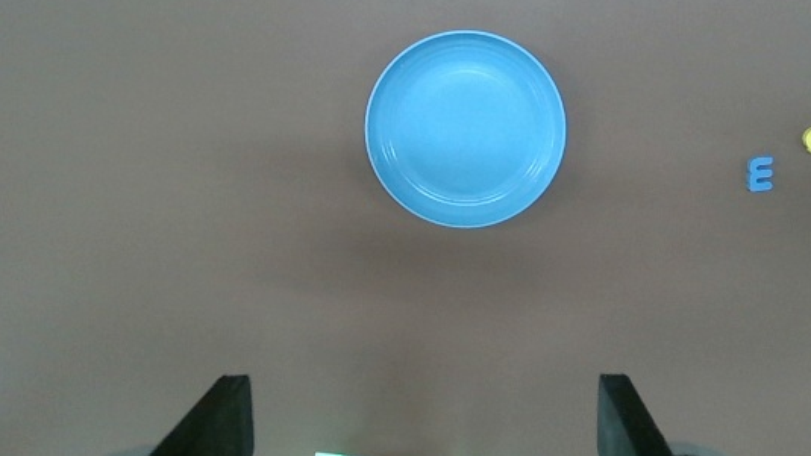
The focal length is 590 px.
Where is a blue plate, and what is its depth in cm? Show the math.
Pixel: (464, 117)
Endpoints: (366, 128), (564, 128)
Size in pixels = 564 - 366 = 198 px
Real size ~ 19.6 cm
Distance = focal length * real size / size in pixels = 590 * 19.6 / 198 = 58.4 cm
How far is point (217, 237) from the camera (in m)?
0.630
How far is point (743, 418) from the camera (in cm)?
68.8
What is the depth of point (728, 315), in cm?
65.6
